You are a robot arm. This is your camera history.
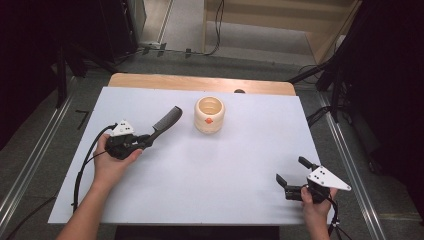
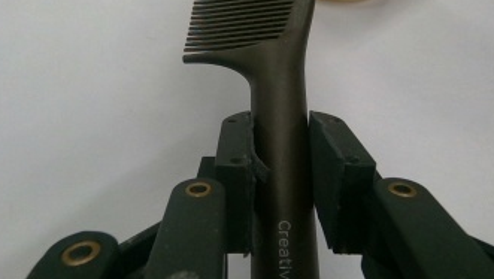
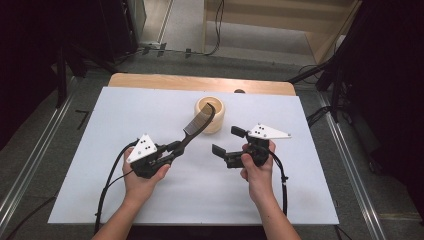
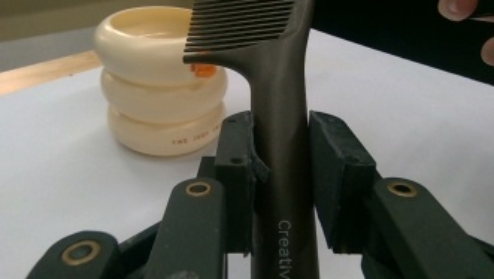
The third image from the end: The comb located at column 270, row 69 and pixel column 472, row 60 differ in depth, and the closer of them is the comb located at column 270, row 69.
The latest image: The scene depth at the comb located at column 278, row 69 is 9.8 cm.
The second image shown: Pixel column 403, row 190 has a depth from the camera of 7.4 cm.
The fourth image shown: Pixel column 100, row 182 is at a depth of 24.3 cm.
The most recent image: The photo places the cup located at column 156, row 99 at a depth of 23.5 cm.
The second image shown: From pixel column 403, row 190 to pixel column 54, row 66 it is 19.3 cm.
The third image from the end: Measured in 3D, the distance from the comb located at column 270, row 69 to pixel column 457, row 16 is 21.9 cm.
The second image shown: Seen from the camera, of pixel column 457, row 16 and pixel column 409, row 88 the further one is pixel column 457, row 16.
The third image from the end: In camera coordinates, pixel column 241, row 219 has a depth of 7.8 cm.
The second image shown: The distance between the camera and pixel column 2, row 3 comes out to 21.4 cm.
